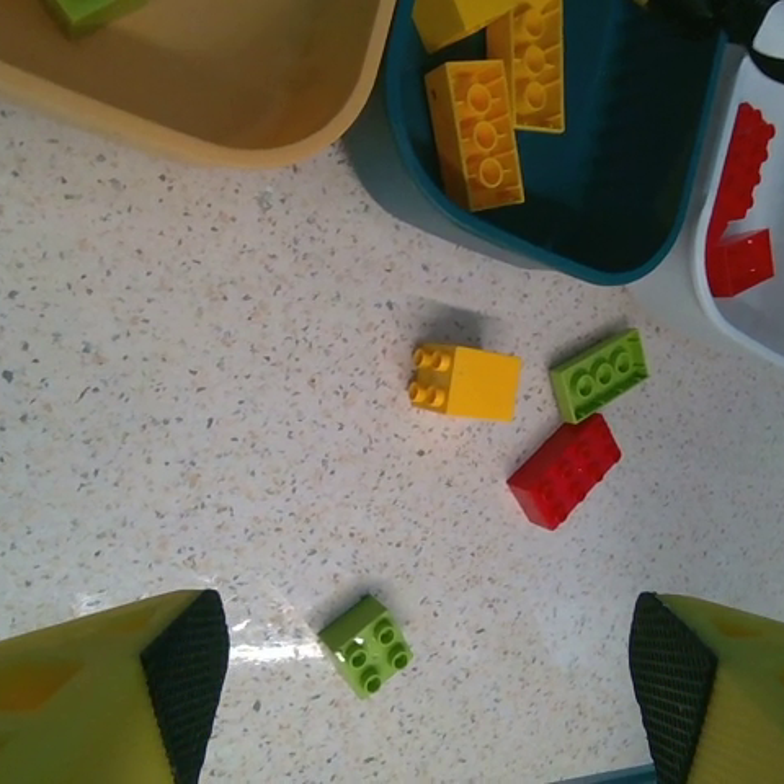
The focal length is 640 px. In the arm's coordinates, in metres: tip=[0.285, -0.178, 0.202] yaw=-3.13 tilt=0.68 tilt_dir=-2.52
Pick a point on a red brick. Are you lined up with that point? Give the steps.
Red brick: pixel (564, 471)
Spot straight below the gripper: (167, 434)
Error right in the picture ≈ 0.195 m
Error up in the picture ≈ -0.034 m
Picture right, in the arm's axes = (cos(yaw), sin(yaw)) = (cos(-3.13), sin(-3.13)) = (-1.000, -0.012)
Picture up, in the arm's axes = (-sin(yaw), cos(yaw)) = (0.012, -1.000)
Move = error right × picture right + error up × picture up = 0.195 × (-1.000, -0.012) + (-0.034) × (0.012, -1.000) = (-0.195, 0.032) m
Target = tip + move = (0.285, -0.178) + (-0.195, 0.032) = (0.090, -0.146) m
Length of the move = √((-0.195)² + 0.032²) = 0.198 m
Lined up (within 0.02 m)? 0.198 ≥ 0.02, so no
